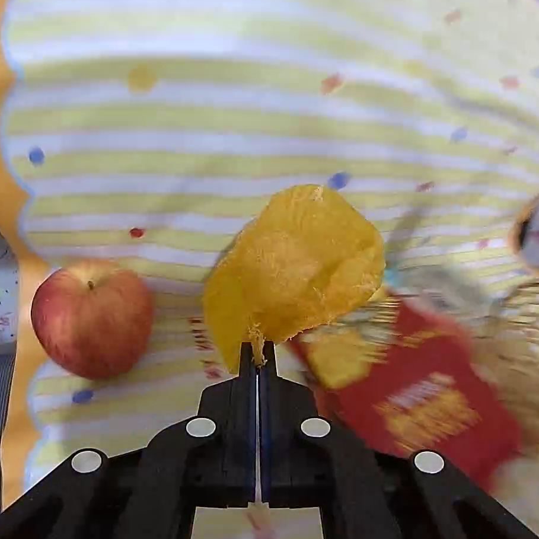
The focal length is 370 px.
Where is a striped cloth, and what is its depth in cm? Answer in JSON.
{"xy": [252, 109], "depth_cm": 19.3}
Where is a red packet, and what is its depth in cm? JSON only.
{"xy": [430, 394], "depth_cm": 16.8}
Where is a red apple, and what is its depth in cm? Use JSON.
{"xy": [92, 326], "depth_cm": 18.5}
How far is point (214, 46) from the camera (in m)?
0.17
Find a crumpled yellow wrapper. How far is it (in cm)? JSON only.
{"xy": [293, 270], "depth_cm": 13.2}
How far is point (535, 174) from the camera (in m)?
0.34
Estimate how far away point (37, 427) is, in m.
0.17
